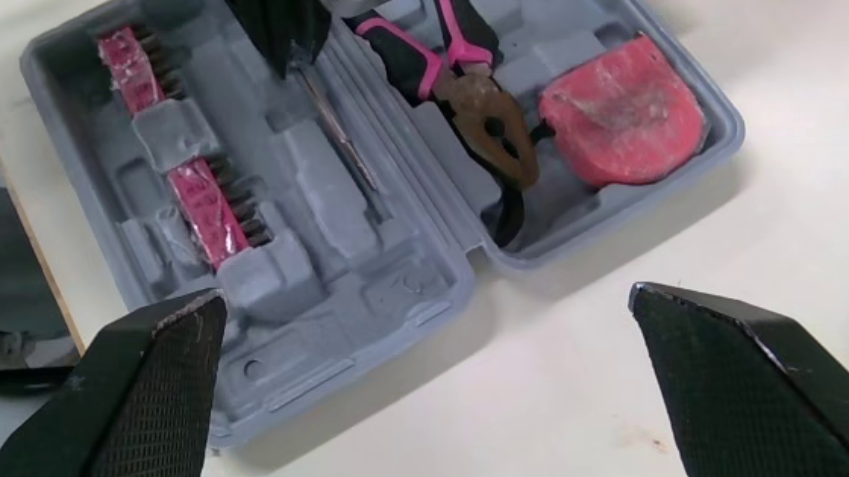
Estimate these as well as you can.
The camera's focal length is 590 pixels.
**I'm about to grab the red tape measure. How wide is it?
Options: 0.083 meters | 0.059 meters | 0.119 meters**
0.059 meters

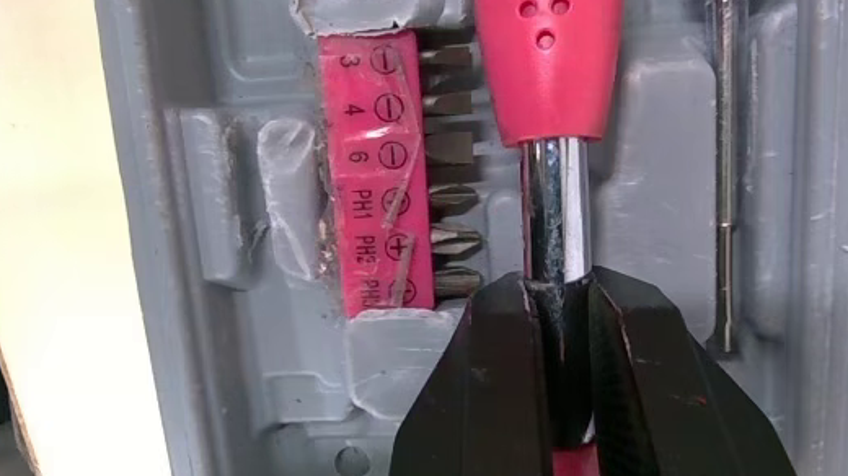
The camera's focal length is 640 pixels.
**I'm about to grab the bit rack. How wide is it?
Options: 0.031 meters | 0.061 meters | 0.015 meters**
0.015 meters

